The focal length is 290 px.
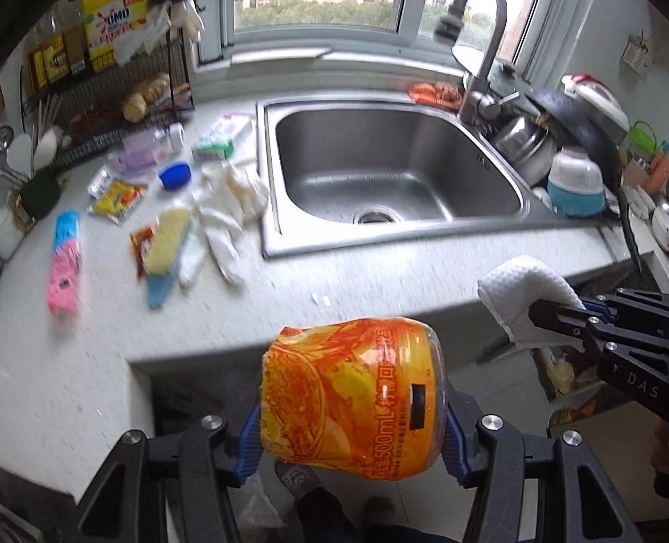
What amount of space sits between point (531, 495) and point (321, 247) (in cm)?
126.8

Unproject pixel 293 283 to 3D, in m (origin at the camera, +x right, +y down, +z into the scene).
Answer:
(-0.039, 0.011, 0.271)

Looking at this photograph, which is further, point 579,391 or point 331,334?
point 579,391

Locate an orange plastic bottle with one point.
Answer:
(353,396)

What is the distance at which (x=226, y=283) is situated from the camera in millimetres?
267

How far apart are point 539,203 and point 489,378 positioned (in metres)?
0.857

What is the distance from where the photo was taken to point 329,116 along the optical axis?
52.5 cm

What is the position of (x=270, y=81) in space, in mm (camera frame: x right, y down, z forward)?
(-144, -418, 523)

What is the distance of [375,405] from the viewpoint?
0.243ft

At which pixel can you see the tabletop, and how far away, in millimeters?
(369, 284), 276 millimeters

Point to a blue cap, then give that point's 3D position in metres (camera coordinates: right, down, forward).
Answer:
(174, 175), at (-0.213, -0.131, 0.328)

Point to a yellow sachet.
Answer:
(119, 200)

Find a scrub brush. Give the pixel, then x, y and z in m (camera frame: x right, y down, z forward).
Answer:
(166, 247), at (-0.170, -0.027, 0.257)

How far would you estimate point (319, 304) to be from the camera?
0.260m

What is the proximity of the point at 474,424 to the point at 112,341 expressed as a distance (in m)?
0.306

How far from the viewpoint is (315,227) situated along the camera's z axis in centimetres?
30.9

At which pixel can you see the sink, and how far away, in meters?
[393, 171], 0.666 meters

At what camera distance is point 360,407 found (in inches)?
2.95

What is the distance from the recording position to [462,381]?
3.218 ft

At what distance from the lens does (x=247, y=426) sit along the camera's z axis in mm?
74

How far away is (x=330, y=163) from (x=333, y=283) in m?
0.423

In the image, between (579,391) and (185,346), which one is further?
(579,391)

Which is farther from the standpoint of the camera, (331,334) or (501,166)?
(501,166)
